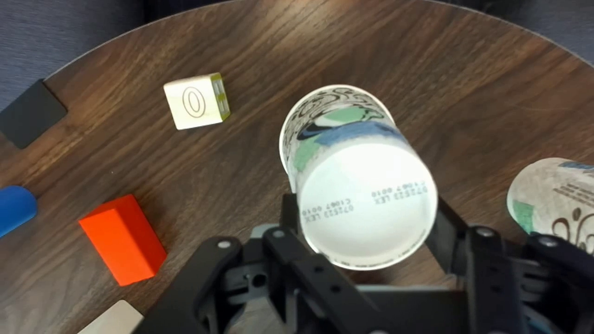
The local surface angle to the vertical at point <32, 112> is 89°.
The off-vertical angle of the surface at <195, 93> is 89°.
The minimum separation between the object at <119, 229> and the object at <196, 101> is 74 mm.
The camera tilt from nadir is 18°.
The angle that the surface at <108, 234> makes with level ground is 2°.
